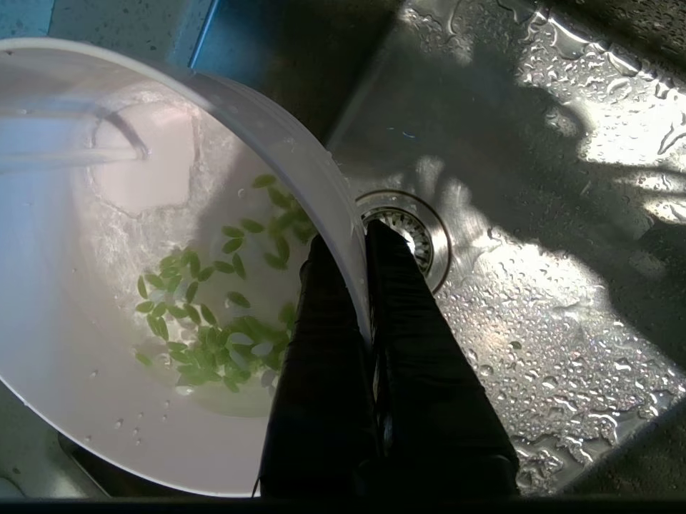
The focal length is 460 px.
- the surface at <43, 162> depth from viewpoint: 0.142 m
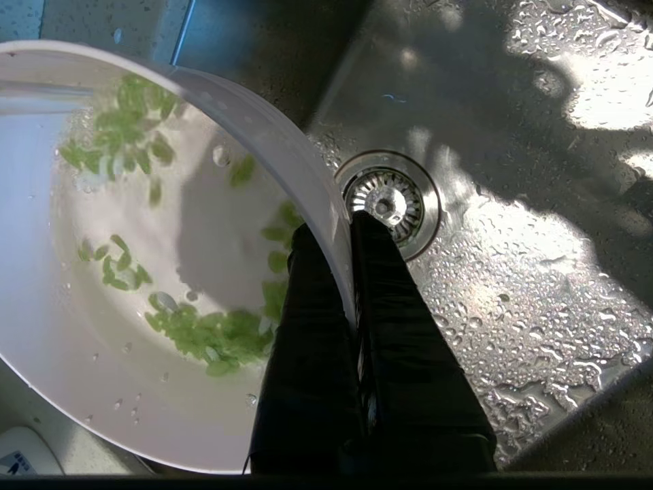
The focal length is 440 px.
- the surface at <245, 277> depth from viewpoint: 0.155 m
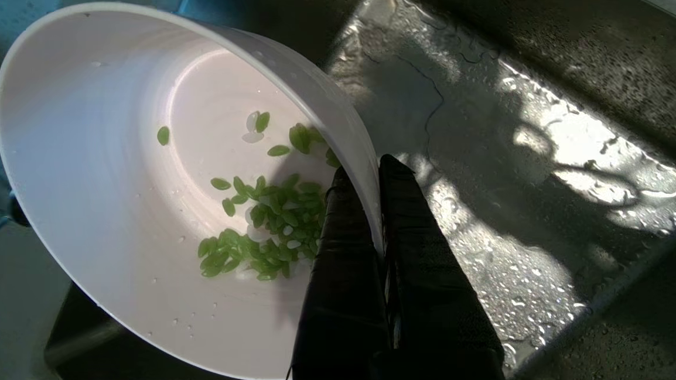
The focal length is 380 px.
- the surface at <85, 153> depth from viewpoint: 0.146 m
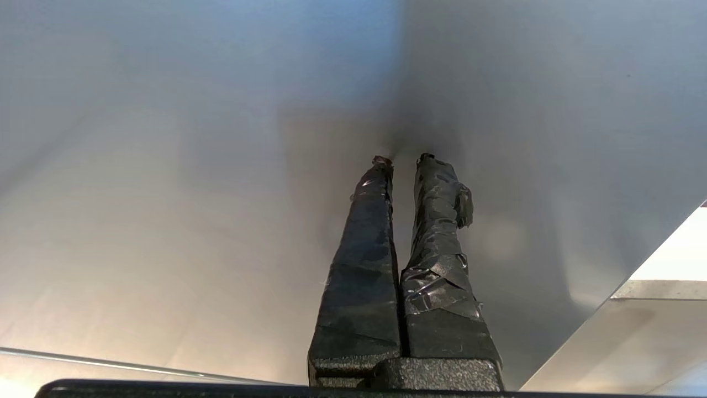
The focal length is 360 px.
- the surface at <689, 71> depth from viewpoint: 0.100 m
